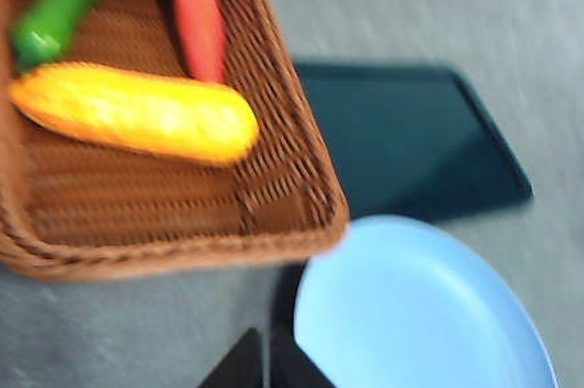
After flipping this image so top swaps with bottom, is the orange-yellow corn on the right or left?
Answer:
left
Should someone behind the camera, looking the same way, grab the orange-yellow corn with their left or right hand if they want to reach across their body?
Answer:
right
